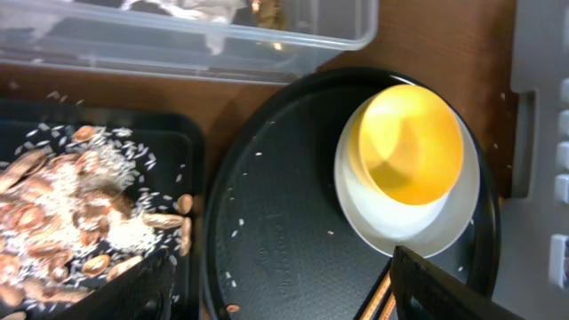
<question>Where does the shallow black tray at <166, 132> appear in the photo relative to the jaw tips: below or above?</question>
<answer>Above.</answer>
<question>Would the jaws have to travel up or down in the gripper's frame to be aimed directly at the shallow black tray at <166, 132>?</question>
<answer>Down.</answer>
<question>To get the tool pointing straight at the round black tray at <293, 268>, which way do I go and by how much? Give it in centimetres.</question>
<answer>Right 1.0 centimeters, then down 15.8 centimeters.</answer>
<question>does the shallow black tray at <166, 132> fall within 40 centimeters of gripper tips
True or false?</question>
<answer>True.</answer>
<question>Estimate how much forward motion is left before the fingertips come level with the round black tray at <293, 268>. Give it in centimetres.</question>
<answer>14.7 centimeters.</answer>
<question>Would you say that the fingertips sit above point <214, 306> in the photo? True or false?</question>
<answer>True.</answer>
